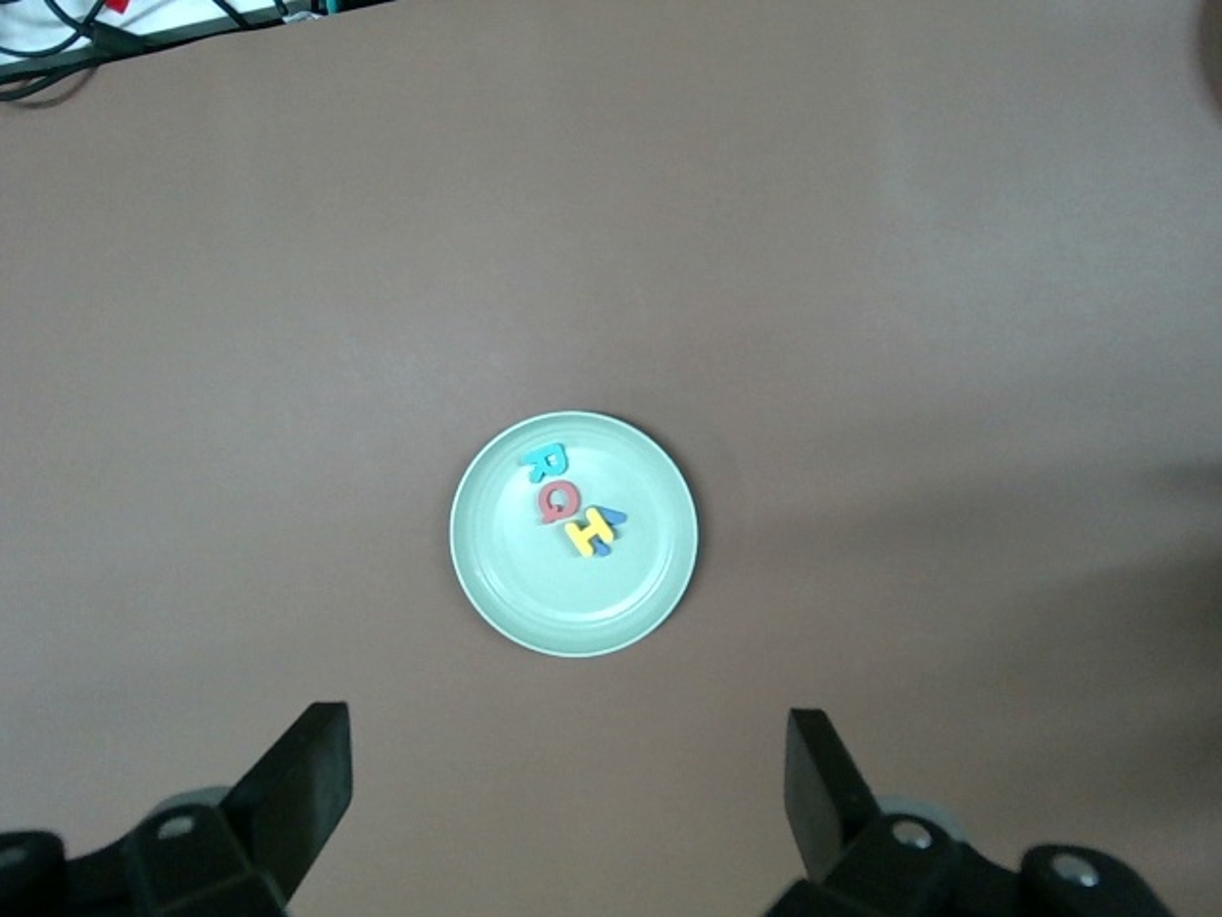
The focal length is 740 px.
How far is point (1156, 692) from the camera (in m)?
0.609
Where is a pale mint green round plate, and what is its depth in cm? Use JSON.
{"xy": [583, 593], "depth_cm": 61.6}
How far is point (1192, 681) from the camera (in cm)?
60.7
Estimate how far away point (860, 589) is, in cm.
61.2
